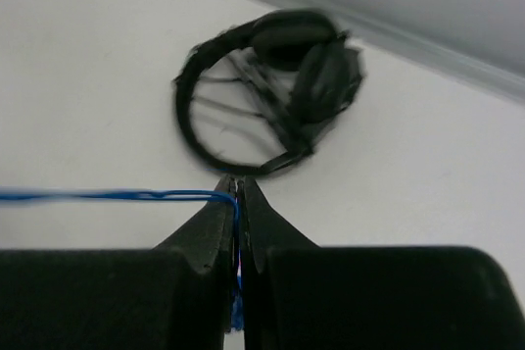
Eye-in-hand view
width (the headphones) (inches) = 7
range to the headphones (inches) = 14
